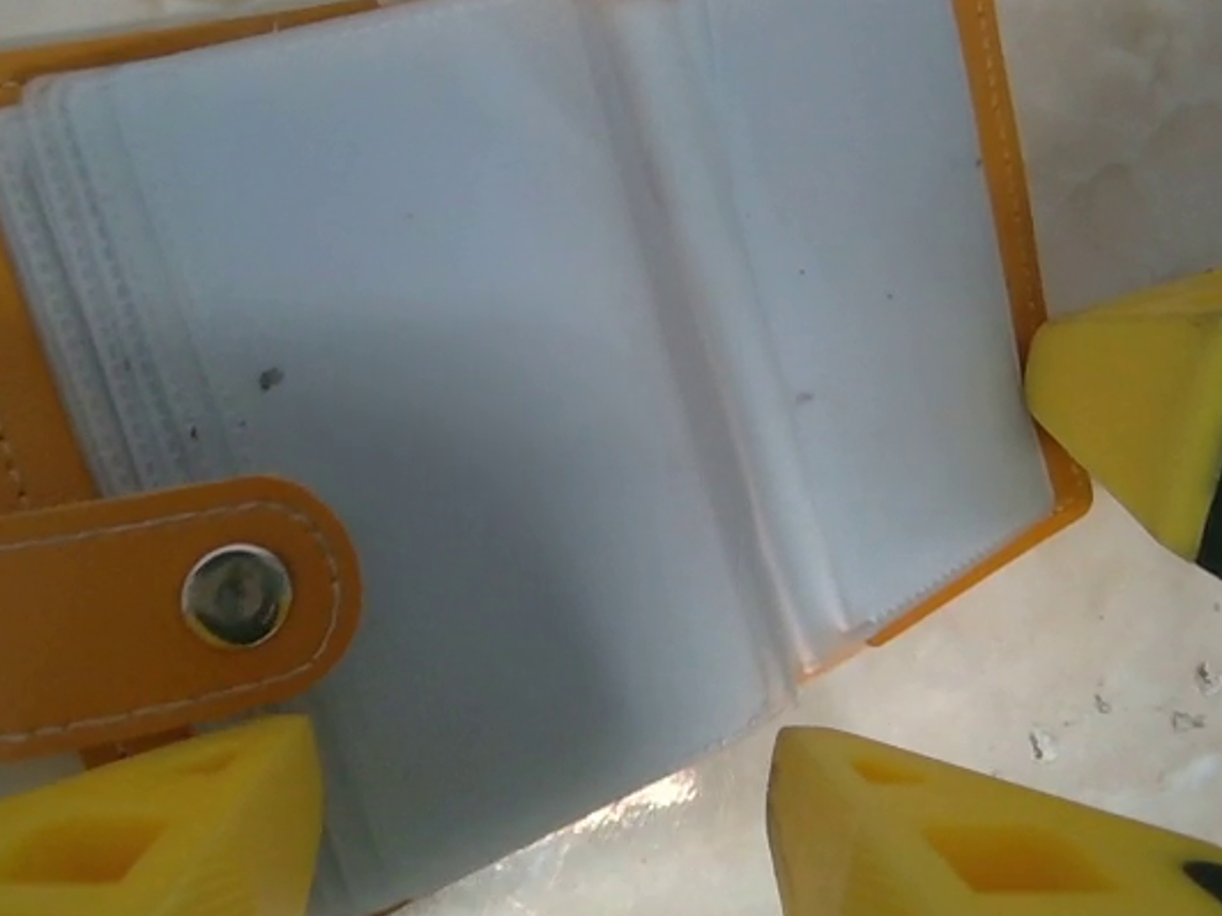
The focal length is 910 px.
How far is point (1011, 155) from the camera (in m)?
0.149
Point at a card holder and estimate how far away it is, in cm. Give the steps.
Location: (624, 288)
Endpoints: (440, 2), (593, 804)
Size in pixels = √((593 − 440)² + (804 − 2)²) = 816 px
True size ≈ 9.5 cm
Distance from the camera = focal length × true size ÷ size in pixels = 910 × 9.5 ÷ 816 = 10.6 cm
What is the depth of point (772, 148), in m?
0.122
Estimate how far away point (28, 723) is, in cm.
7.7
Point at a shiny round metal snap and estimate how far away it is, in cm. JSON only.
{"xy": [240, 590], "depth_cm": 8.1}
